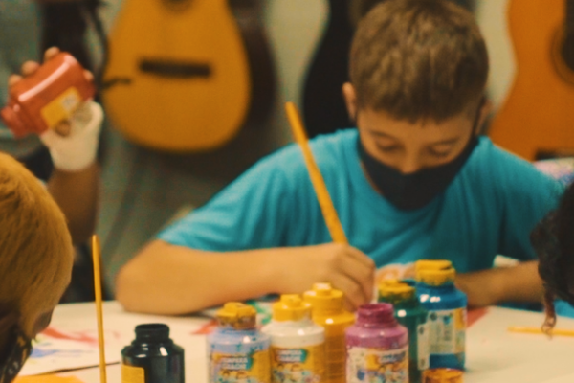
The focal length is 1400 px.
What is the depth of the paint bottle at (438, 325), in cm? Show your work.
Edges: (443, 260), (447, 372)
Physical span ~ 17.5 cm
Span in the image = sqrt((447 - 443)**2 + (372 - 260)**2) = 112 px
Distance from the camera = focal length * physical span / span in the image = 1400 * 17.5 / 112 = 218.8 cm
